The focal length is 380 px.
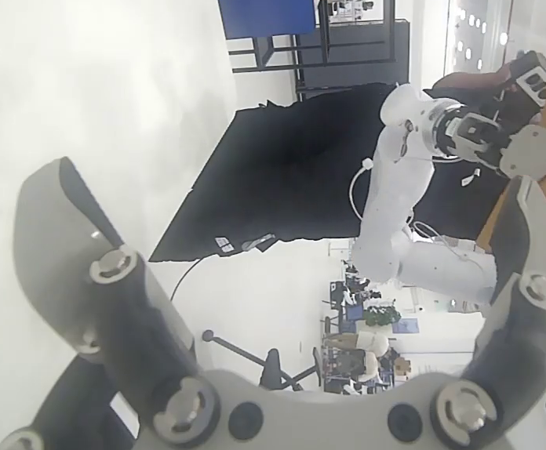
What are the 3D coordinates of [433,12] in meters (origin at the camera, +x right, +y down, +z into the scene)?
(2.566, -3.407, 5.337)

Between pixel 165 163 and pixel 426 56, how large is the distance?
6.477 m

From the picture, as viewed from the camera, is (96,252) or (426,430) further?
(96,252)

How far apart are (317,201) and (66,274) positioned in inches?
32.16

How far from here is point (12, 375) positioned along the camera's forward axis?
26.1 cm

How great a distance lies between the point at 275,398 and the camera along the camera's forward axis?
0.218 feet

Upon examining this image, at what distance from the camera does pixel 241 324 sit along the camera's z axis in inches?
114.51

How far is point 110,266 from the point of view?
82 millimetres

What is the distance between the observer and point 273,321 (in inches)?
146.82

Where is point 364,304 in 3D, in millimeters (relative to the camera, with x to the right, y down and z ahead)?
(1579, 1372, 6617)

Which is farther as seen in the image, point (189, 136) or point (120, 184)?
point (189, 136)

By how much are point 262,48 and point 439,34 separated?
5046mm

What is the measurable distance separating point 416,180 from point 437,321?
6.112 m

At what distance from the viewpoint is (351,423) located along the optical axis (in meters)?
0.062

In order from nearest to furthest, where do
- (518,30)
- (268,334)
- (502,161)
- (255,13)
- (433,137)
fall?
(502,161) < (433,137) < (255,13) < (268,334) < (518,30)

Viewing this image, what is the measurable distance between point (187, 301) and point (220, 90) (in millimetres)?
1696

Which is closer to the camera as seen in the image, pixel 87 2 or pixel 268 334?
pixel 87 2

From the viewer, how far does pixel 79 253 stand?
0.084 m

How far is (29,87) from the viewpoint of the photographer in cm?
26.3

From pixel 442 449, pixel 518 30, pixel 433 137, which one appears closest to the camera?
pixel 442 449

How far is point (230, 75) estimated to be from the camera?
0.654 meters

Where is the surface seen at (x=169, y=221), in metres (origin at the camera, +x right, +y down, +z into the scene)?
(-0.118, -0.005, 0.454)

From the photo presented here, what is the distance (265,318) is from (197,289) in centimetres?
135.6
